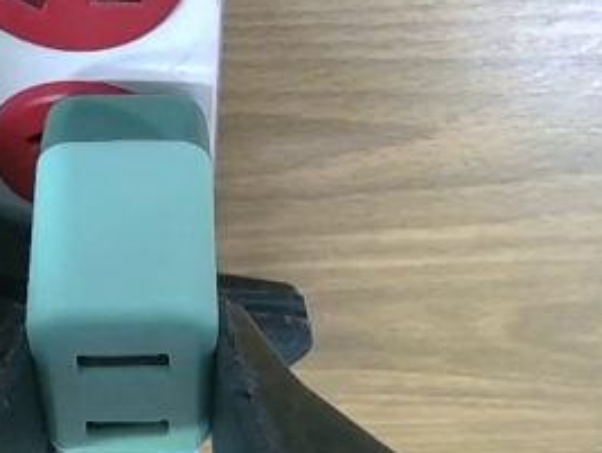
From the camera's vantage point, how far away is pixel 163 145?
139 millimetres

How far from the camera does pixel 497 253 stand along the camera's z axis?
26.4cm

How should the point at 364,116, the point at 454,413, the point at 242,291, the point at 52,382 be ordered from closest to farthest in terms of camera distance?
the point at 52,382 < the point at 242,291 < the point at 364,116 < the point at 454,413

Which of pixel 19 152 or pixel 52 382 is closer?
pixel 52 382

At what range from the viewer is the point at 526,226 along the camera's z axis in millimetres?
259

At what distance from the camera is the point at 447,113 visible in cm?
24.1

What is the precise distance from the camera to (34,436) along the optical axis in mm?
122

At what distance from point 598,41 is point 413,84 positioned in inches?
1.76

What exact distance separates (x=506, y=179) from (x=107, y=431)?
0.15m

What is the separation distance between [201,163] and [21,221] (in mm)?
48

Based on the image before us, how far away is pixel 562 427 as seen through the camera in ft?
0.98

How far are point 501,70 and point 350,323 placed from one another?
89 millimetres

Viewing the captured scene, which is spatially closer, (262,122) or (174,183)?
(174,183)

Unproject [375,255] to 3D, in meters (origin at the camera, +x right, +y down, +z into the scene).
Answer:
(0.021, 0.008, 0.265)

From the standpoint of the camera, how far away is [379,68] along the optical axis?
0.769ft

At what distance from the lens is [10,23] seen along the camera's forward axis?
13.4 centimetres

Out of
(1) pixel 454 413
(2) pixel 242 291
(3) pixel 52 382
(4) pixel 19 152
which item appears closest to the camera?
(3) pixel 52 382

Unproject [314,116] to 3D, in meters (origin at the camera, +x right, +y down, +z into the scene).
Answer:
(0.003, -0.030, 0.242)

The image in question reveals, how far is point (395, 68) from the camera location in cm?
23.4

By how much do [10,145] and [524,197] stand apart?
0.15m

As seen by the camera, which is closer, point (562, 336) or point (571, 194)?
point (571, 194)

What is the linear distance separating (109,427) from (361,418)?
17.7 centimetres

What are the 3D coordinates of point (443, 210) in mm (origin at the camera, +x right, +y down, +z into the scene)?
(39, -4, 257)
